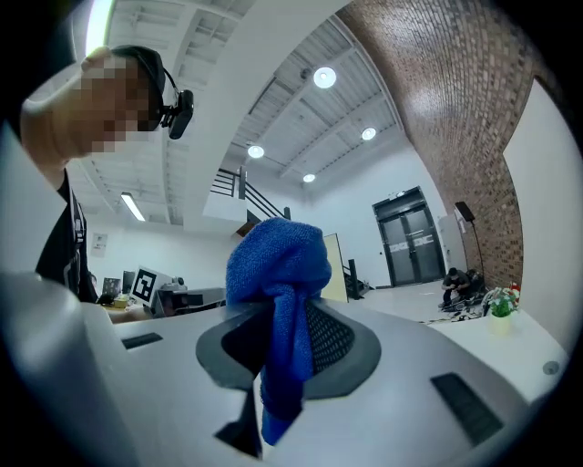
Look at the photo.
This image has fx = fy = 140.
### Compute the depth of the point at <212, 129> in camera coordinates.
around 1.020 m

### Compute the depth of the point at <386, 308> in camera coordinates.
around 2.521 m

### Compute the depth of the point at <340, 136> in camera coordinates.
around 4.750 m

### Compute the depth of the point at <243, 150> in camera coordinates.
around 4.952 m

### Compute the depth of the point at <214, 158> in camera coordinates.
around 1.367 m

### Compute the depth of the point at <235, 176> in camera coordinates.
around 3.577 m

